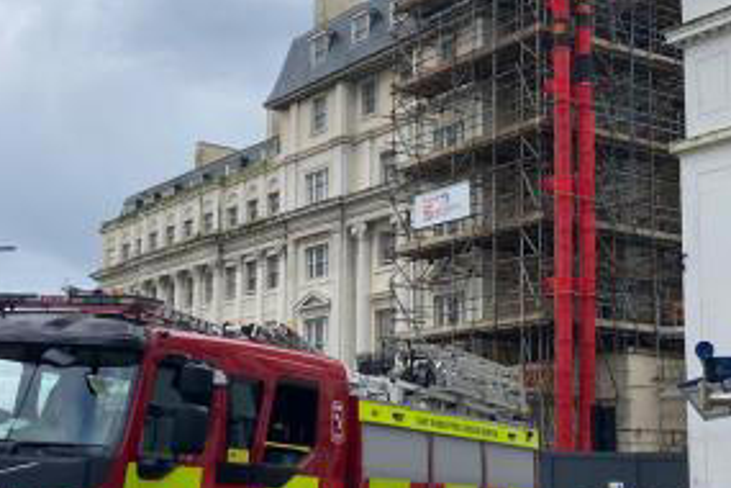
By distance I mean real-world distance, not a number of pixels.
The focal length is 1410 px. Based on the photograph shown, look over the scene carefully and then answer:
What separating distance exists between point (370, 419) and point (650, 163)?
30039 millimetres

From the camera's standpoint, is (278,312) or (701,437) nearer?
(701,437)

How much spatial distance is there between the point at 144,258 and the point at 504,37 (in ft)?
113

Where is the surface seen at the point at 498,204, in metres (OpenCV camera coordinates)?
(4.06, -1.21, 42.93)

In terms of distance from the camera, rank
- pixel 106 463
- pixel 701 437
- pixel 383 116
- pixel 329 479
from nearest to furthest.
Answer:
pixel 106 463
pixel 329 479
pixel 701 437
pixel 383 116

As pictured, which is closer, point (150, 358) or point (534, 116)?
point (150, 358)

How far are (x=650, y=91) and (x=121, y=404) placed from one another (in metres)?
34.2

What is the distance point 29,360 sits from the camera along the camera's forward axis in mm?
11272

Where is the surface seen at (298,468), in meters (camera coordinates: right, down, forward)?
(-0.60, 2.02, 12.69)

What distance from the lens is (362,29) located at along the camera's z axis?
55.1m

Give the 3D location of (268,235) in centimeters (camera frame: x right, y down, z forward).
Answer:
(-416, -38, 6000)

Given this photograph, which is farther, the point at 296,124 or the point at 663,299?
the point at 296,124

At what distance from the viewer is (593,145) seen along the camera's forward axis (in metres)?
39.4

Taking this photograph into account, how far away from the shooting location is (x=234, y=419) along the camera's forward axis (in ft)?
39.2

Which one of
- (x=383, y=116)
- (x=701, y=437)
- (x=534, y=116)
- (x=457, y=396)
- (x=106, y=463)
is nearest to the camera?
(x=106, y=463)

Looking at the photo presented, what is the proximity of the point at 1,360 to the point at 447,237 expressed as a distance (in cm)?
3303

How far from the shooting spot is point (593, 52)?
40.8 metres

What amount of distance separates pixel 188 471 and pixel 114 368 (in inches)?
41.4

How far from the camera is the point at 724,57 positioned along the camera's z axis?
29.8 m

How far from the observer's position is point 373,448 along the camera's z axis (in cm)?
1381

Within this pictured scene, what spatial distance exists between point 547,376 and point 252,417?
1084 inches

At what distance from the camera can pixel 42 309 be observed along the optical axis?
11.9 metres

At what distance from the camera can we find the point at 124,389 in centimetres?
1090
